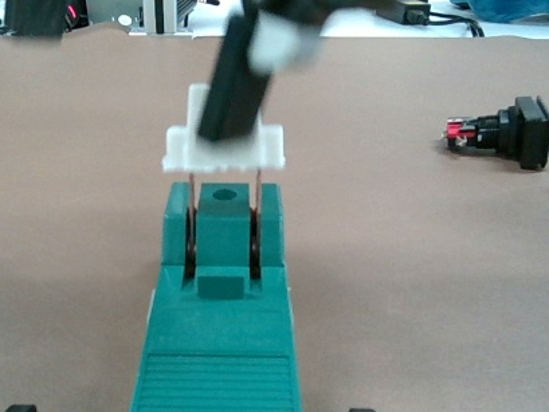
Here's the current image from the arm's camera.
How much distance lies between the spot at (236, 397) and the load switch at (215, 376), point to point in cm?
That's roughly 0.9 cm.
Find the depth of the spot at (242, 75). Answer in cm.
That's 16.2 cm.
How far away from the viewer does the spot at (333, 340) sit in cm?
19.6 cm or so.
